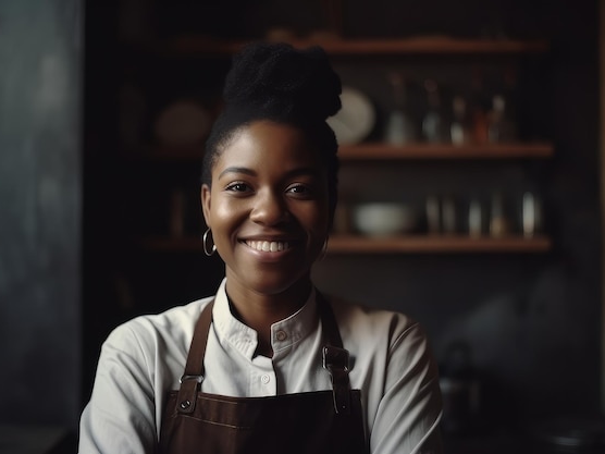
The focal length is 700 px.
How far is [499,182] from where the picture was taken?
3.43 meters

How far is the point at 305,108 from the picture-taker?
4.62ft

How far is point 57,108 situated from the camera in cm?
238

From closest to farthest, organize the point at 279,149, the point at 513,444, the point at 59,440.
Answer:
the point at 279,149, the point at 59,440, the point at 513,444

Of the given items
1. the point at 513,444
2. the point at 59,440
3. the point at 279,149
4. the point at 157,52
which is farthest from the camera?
the point at 157,52

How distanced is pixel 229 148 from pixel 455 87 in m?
2.31

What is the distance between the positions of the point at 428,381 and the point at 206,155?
2.20 feet

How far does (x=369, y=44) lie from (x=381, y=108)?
35cm

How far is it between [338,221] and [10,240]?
1525 millimetres

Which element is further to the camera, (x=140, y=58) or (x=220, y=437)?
(x=140, y=58)

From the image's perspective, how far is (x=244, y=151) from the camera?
4.52ft

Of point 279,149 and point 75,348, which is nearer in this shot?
point 279,149

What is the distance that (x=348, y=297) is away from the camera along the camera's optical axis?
3.40 meters

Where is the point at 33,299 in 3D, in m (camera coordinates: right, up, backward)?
(-0.91, -0.25, -2.35)

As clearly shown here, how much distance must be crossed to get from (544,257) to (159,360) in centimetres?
248

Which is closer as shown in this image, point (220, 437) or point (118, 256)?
point (220, 437)

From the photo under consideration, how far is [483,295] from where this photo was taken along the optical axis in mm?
3406

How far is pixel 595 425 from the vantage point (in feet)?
9.40

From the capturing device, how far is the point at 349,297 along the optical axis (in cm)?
340

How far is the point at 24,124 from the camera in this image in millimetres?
2359

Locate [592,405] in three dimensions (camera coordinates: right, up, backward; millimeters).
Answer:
(1384, -852, -3380)

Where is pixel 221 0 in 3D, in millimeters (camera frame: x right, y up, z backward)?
(-404, 1127, -3494)

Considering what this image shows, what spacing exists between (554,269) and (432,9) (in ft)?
4.60
